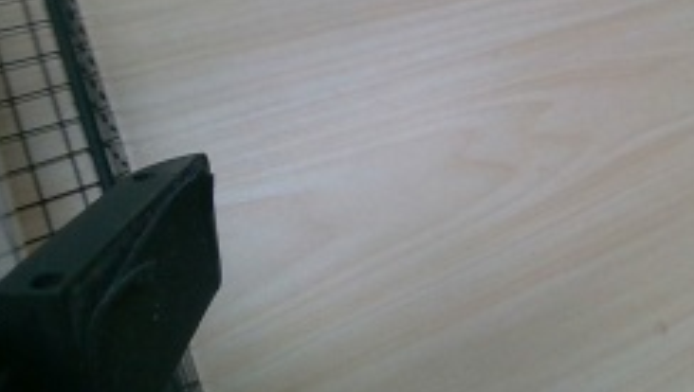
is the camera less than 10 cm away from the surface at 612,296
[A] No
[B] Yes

A

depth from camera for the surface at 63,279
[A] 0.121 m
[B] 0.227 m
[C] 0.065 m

C

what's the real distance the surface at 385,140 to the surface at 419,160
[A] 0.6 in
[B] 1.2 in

A

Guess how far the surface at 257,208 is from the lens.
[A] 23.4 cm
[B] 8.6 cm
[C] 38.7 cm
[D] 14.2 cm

A

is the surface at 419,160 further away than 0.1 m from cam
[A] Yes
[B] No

A

